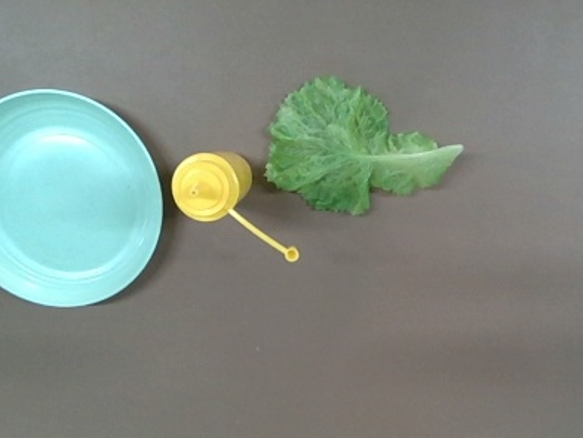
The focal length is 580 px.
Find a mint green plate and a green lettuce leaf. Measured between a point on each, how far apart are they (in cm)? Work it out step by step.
Mint green plate: at (54, 186), depth ≈ 53.9 cm
Green lettuce leaf: at (337, 149), depth ≈ 51.8 cm
Gap across the image ≈ 26.8 cm
Depth gap = 53.9 − 51.8 = 2.1 cm
Total distance = √(gap across the image² + depth gap²) = √(26.8² + 2.1²) = 26.9 cm
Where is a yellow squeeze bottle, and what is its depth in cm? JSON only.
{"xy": [211, 181], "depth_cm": 39.4}
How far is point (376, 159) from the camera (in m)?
0.52
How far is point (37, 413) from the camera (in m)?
0.60
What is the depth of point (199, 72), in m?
0.52
